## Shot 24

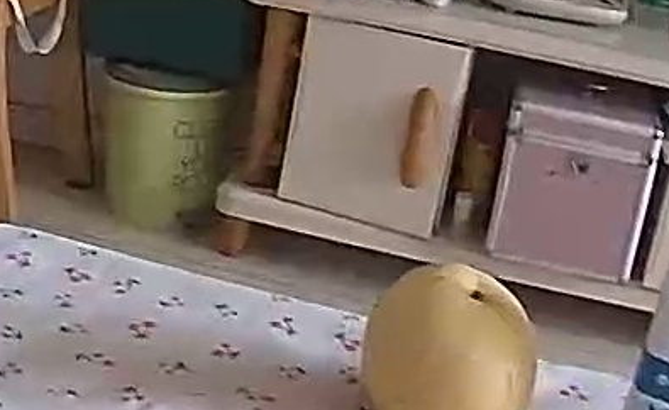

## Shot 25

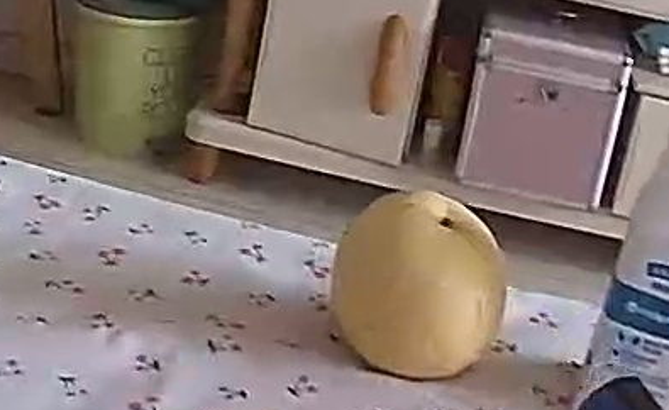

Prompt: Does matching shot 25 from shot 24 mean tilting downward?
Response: Yes.

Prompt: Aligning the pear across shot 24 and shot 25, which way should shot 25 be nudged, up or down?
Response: Down.

